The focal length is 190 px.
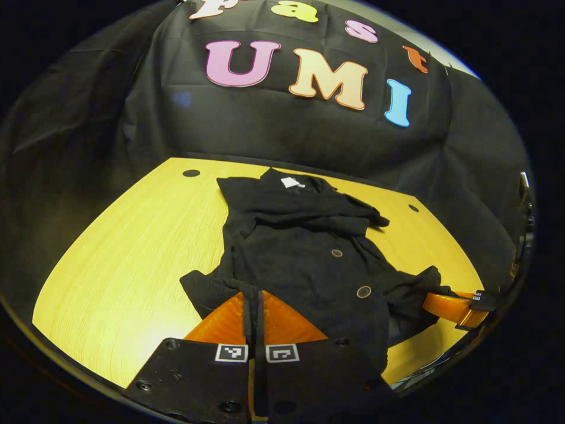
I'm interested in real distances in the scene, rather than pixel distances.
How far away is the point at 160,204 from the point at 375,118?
906mm

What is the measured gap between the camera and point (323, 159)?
2.563 ft

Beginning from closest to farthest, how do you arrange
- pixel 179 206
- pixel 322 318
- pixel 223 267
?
pixel 322 318 → pixel 223 267 → pixel 179 206

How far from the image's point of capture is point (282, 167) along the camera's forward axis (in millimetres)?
784

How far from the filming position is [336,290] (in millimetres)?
233

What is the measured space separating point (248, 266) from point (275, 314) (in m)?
0.144

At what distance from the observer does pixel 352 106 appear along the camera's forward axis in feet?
2.122

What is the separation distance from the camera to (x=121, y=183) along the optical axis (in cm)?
56.6

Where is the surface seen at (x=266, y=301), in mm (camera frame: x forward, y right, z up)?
(120, -10, -73)

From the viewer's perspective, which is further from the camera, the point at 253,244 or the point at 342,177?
the point at 342,177

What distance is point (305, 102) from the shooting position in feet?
2.073

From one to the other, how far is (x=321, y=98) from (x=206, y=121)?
48.3 cm

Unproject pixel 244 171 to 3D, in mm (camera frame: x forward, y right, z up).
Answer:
(556, -115, 142)

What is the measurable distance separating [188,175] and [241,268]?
365mm

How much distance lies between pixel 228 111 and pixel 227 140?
0.461ft

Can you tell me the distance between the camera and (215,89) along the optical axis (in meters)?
0.556

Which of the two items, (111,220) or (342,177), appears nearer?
(111,220)

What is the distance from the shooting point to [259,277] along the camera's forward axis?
23.2 centimetres

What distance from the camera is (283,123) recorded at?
26.74 inches

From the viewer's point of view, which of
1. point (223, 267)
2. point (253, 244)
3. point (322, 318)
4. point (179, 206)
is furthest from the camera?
point (179, 206)

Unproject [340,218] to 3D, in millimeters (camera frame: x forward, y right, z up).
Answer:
(340, 110, -14)

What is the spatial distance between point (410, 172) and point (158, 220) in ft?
3.736

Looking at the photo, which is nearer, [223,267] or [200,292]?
[200,292]
